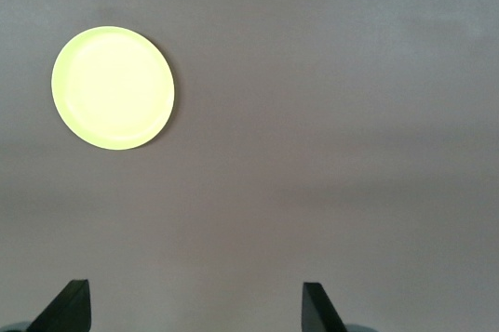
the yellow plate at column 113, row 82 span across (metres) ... 0.185
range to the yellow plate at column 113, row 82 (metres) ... 0.556
